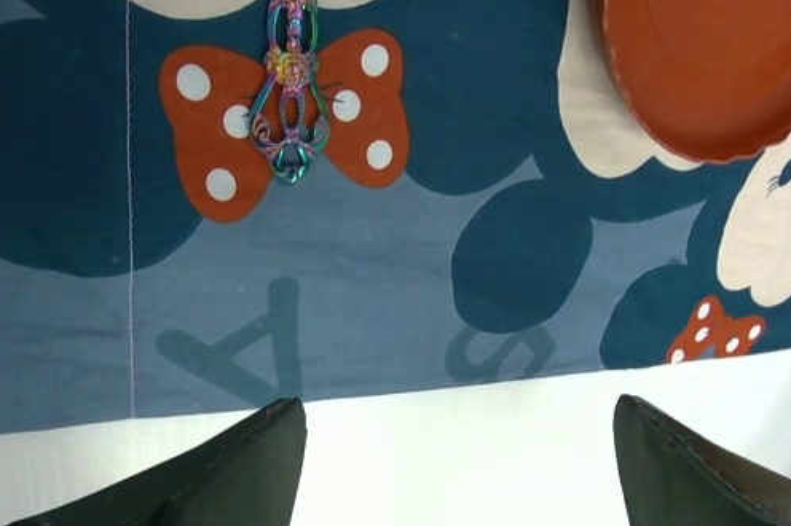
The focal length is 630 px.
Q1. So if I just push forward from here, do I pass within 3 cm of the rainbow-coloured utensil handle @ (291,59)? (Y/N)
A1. N

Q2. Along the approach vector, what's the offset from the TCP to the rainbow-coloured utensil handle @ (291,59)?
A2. 10.0 cm or so.

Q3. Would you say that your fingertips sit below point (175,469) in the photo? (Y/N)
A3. N.

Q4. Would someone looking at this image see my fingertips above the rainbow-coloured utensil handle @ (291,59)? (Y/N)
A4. N.

